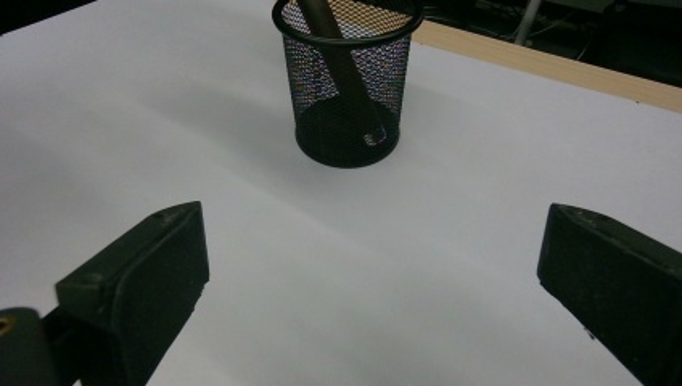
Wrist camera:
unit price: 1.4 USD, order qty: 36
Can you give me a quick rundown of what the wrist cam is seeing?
A black mesh holder with a dark, stick-like object in it stands on a white surface. Two dark gripper fingers come in from the lower left and right, with nothing between them. There's a light wood-coloured strip and a dark background behind the surface.
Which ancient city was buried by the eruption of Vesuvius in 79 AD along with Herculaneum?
That was Pompeii.
Depth to the cup @ (348, 87), please. (Unit: cm) A rough figure will do. Use a full sentence.
The image puts the cup @ (348, 87) at a depth of 21 cm.
What's the z-distance of the surface at (640, 341) from the camera in cm? A rough figure will do. Use a full sentence.
By my estimate, the surface at (640, 341) is 6 cm from the camera.
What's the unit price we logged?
The unit price is 1.4 USD.
From where this photo was taken, how far away is the surface at (234, 283) in cm? A rough figure will do. Use a full sentence.
The camera is separated from the surface at (234, 283) by 20 cm.
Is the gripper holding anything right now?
No, there's nothing between the fingers.
